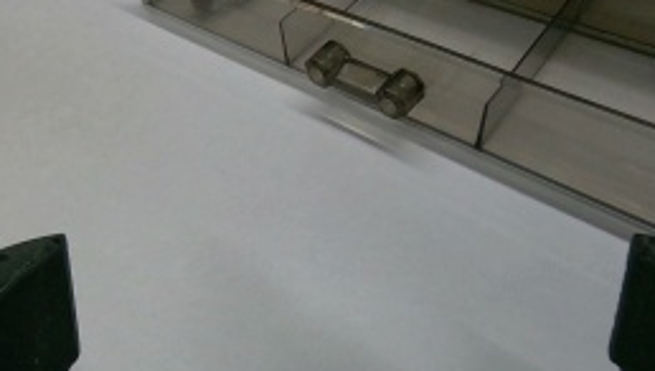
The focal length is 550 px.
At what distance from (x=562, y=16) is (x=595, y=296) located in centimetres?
8.7

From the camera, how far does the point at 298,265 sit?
0.14 meters

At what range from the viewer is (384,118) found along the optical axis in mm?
173

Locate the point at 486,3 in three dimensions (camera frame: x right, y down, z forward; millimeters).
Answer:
(56, -65, 204)

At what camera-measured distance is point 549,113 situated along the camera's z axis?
0.451 feet

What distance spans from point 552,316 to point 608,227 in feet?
0.10

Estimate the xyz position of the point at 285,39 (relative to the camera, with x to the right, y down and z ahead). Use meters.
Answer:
(-0.014, -0.047, 0.181)

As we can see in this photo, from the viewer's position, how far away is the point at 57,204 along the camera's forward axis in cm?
16.0

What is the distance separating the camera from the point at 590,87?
0.17 meters

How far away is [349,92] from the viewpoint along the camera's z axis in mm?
166

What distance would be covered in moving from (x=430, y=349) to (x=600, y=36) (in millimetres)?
123

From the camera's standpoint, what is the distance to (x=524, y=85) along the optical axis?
0.446 ft

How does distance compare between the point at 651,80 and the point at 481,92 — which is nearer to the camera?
the point at 481,92

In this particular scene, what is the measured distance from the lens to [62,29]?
8.59 inches

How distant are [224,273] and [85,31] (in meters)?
0.13

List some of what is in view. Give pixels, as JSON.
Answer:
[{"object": "clear little handle", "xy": [364, 77]}]

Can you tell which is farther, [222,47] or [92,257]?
[222,47]

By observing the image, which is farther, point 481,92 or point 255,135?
point 255,135
